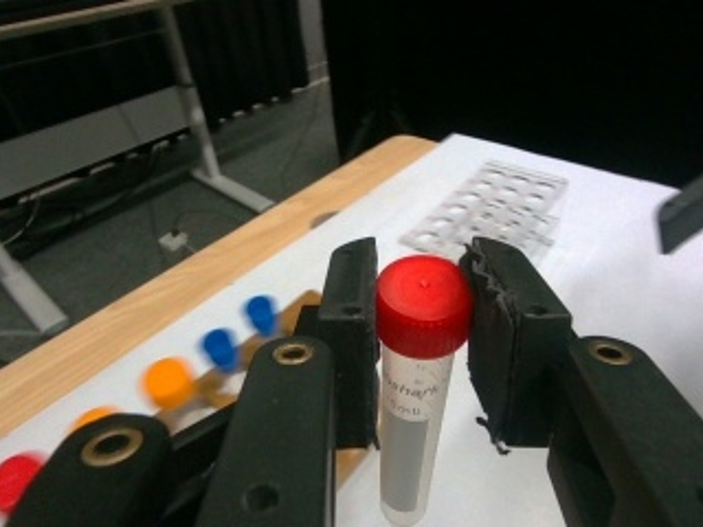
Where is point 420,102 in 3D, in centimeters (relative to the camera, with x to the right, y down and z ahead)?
(21.9, -50.8, 149.2)

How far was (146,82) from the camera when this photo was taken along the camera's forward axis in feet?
6.524

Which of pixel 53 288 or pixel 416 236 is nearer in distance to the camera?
pixel 416 236

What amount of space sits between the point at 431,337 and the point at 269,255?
443 millimetres

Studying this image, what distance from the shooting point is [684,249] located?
436 millimetres

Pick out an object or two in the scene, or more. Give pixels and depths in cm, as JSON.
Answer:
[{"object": "red-capped tube", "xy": [414, 418], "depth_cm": 11.5}]

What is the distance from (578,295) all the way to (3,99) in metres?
1.918

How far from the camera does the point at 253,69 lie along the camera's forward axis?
7.779 feet

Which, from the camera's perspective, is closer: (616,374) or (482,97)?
(616,374)

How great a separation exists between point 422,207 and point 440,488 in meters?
0.321

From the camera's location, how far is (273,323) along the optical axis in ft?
0.821

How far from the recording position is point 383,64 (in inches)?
58.18

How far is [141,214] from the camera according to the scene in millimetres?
1798

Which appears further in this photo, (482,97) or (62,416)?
(482,97)

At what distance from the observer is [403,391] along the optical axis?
10.5 centimetres

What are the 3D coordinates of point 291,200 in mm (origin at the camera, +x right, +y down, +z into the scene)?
(-76, -79, 610)

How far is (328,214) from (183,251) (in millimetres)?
1128

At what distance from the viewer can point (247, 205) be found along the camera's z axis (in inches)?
68.51
